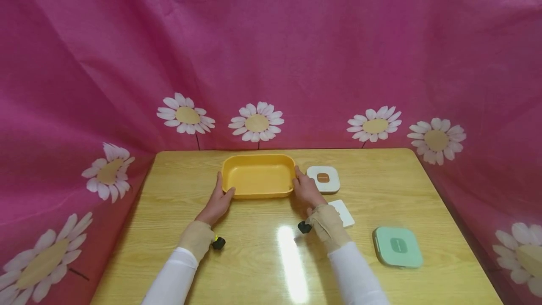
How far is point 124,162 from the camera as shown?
540 millimetres

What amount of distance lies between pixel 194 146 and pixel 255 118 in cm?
28.2

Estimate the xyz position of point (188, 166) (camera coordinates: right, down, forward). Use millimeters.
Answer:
(-290, 54, 775)

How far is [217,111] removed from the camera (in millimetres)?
630

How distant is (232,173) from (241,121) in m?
0.204

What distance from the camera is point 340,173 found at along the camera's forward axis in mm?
763

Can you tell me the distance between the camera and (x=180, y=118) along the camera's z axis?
67.7 centimetres

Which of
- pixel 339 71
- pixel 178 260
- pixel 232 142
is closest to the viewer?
pixel 178 260

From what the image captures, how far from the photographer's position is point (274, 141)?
2.584 ft

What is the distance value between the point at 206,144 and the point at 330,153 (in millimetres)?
476

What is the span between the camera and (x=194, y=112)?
661 millimetres

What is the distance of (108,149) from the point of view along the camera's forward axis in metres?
0.465

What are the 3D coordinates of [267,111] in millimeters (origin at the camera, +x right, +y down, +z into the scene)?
(0, -144, 674)

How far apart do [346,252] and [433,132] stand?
55.8cm

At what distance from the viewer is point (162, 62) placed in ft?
1.642

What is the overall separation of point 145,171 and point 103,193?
30.2 cm

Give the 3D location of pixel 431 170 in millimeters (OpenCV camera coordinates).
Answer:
(564, 67, 730)

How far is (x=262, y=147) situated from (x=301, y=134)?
0.155 metres

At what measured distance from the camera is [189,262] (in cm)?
45.8

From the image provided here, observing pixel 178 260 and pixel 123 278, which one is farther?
pixel 123 278

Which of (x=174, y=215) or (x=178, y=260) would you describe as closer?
(x=178, y=260)

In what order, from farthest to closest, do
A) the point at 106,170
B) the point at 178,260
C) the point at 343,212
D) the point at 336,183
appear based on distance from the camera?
1. the point at 336,183
2. the point at 343,212
3. the point at 106,170
4. the point at 178,260

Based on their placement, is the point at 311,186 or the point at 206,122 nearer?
the point at 311,186
